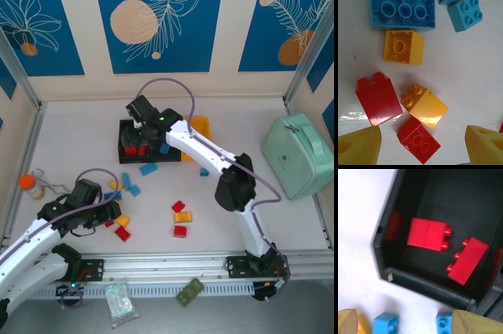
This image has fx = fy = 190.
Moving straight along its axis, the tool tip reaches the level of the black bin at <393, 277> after 11 centimeters.
